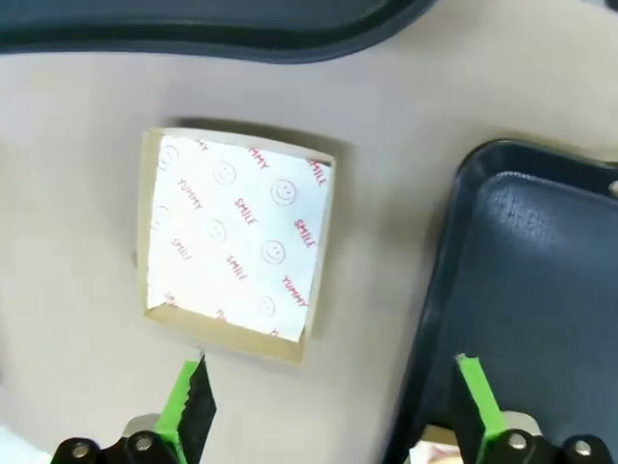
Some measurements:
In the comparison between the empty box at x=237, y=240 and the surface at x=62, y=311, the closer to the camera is the empty box at x=237, y=240.
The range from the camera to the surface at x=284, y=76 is 0.27m.
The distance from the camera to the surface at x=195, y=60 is 0.28m.
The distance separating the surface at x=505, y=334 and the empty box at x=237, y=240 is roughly 0.20m.
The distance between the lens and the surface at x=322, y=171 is 0.28m.
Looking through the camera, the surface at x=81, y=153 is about 0.33m away.
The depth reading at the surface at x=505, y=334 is 0.27m.
